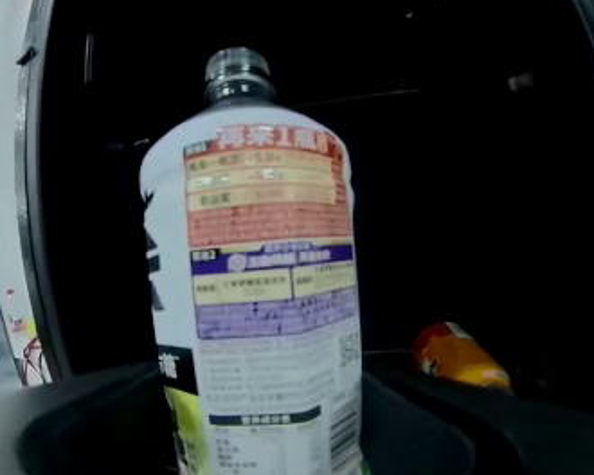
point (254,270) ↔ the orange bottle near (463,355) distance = 9.3 in
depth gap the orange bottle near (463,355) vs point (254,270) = 5.9 in
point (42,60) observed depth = 4.7 in
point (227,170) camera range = 2.6 in
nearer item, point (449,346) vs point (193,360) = Point (193,360)
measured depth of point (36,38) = 4.6 in
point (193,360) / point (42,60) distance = 8.8 in
